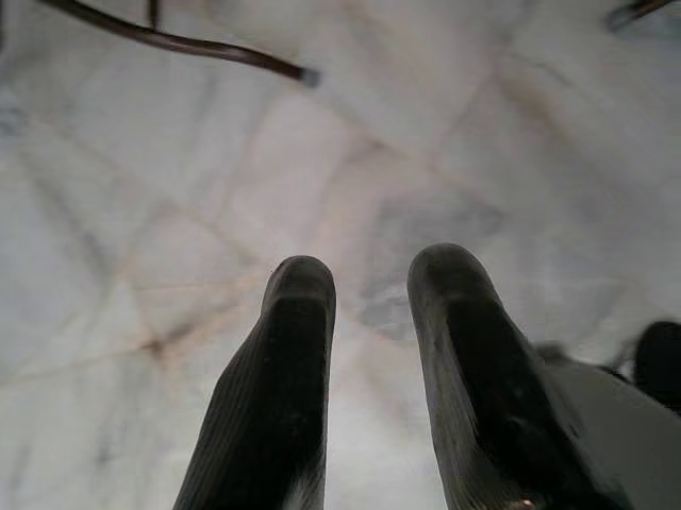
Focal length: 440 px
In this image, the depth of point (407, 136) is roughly 62.6 cm.
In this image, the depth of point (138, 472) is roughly 72.4 cm.
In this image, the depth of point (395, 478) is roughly 62.6 cm.
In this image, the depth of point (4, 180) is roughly 83.4 cm.
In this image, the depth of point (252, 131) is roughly 70.3 cm.
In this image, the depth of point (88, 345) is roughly 76.7 cm.
